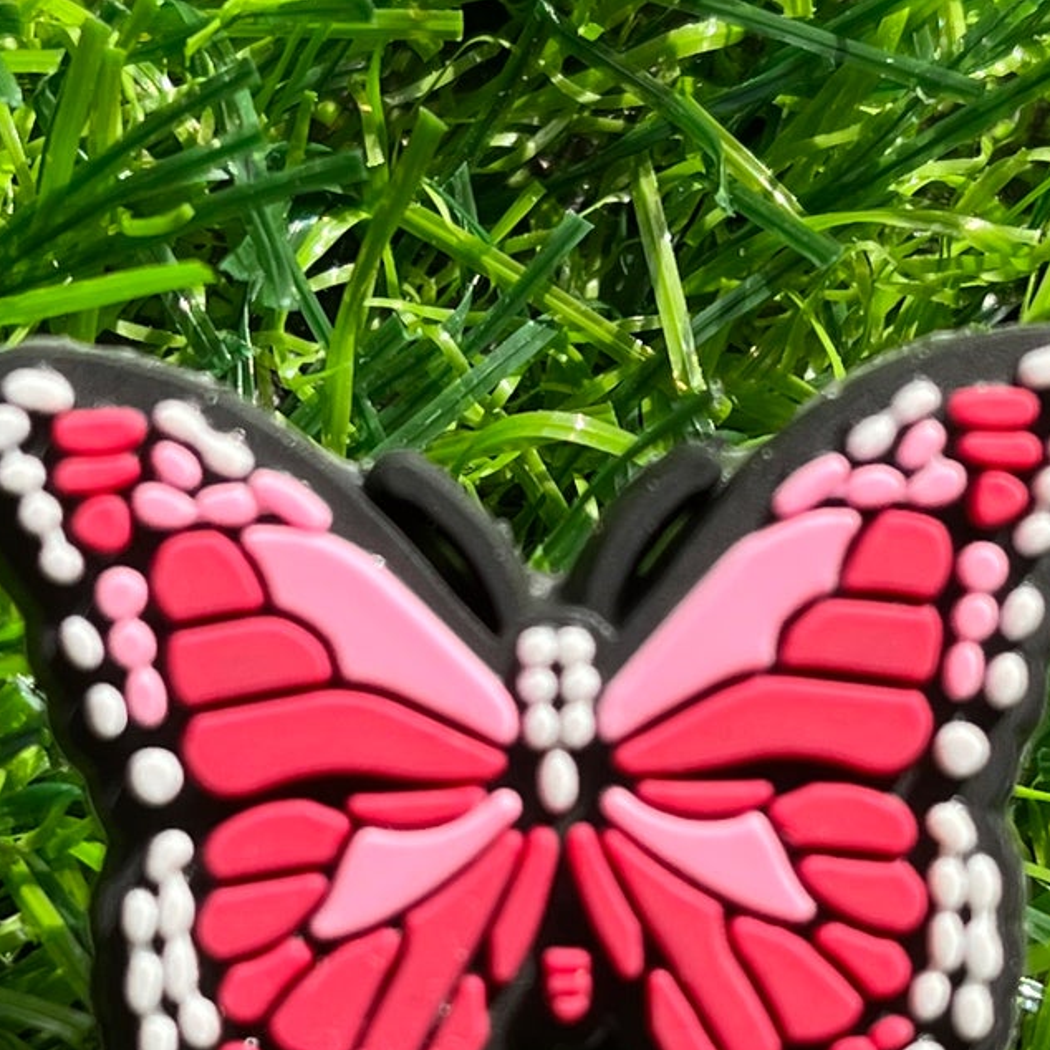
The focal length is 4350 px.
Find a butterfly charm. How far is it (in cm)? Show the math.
Pixel: (550, 751)
Opposite edges: (72, 751), (1019, 751)
Size in pixels = 1019 - 72 = 947 px
True size ≈ 2.6 cm
Depth = focal length * true size / size in pixels = 4350 * 2.6 / 947 = 11.9 cm
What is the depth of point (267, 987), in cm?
11.8
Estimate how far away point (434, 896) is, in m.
0.119
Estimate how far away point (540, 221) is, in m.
0.140
